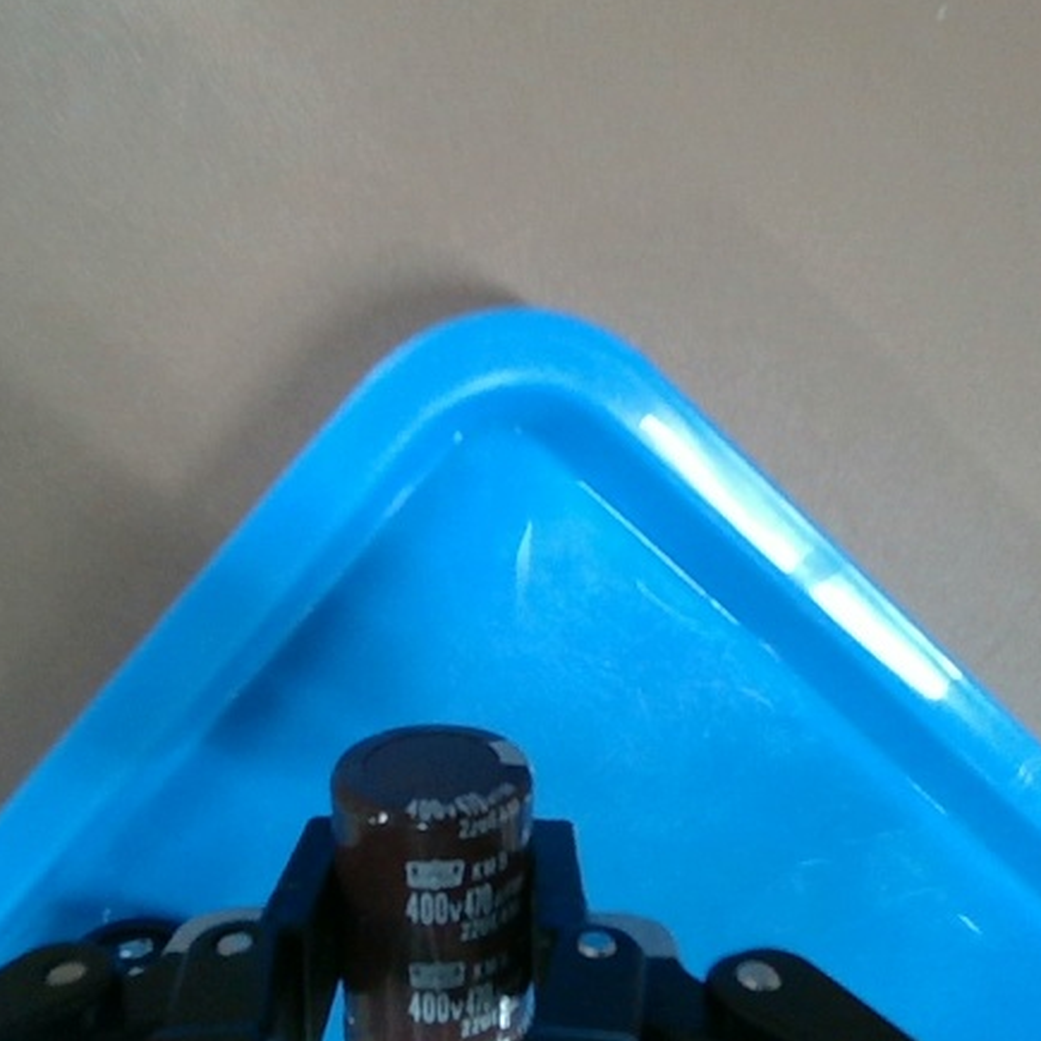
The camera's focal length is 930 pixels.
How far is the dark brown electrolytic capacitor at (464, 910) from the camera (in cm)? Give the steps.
True size ~ 2.6 cm
Opposite edges: (345, 910), (530, 910)
Apparent size = 530 - 345 = 185 px
Depth = focal length * true size / apparent size = 930 * 2.6 / 185 = 13.1 cm
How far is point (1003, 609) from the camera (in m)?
0.227
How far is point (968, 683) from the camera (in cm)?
19.0
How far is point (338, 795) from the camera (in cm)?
12.9
